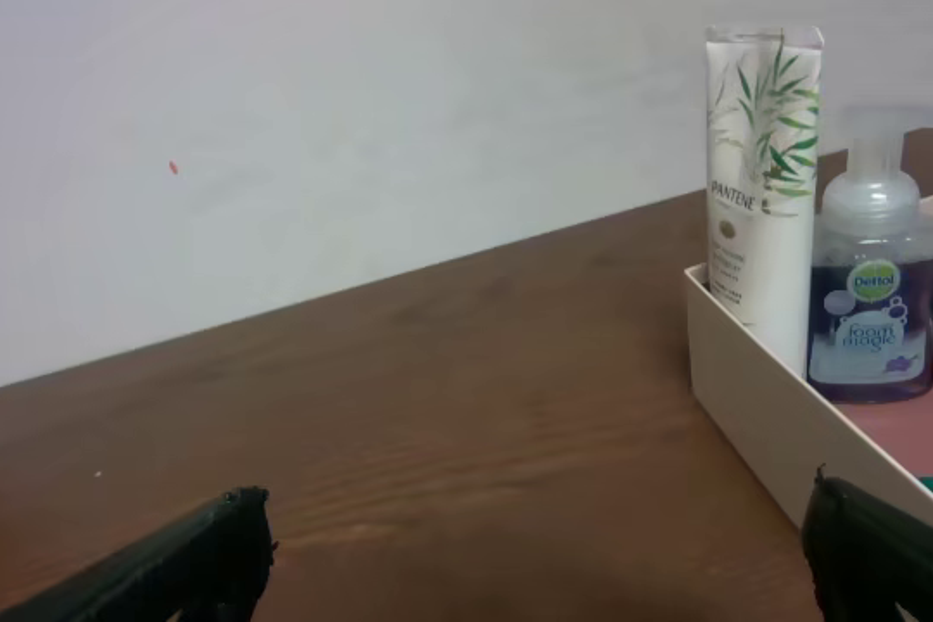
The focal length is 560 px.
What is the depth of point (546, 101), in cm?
56.0
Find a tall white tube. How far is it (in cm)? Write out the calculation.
Location: (762, 165)
Edges: (708, 198), (812, 203)
Span in pixels = √((812 - 708)² + (203 - 198)²) = 104 px
Actual span ≈ 4.7 cm
Distance from the camera = focal length · actual span / span in pixels = 560 · 4.7 / 104 = 25.3 cm
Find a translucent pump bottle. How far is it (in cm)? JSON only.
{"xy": [880, 279], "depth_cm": 27.6}
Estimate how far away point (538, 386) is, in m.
0.40
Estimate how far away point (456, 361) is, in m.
0.45
